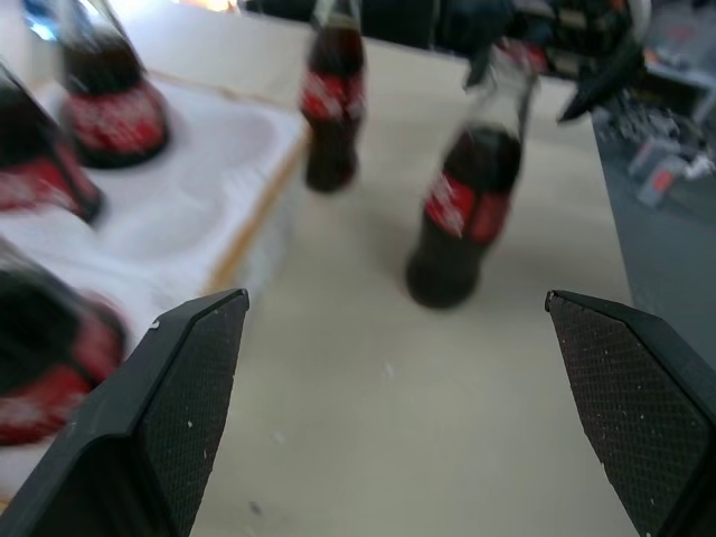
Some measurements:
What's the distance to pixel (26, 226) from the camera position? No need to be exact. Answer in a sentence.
The scene depth at pixel (26, 226) is 0.21 metres.
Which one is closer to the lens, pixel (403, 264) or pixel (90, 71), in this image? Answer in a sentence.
Between pixel (403, 264) and pixel (90, 71), the lens is nearest to pixel (90, 71).
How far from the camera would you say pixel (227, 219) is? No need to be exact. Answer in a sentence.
The camera sees pixel (227, 219) at a depth of 0.22 metres.
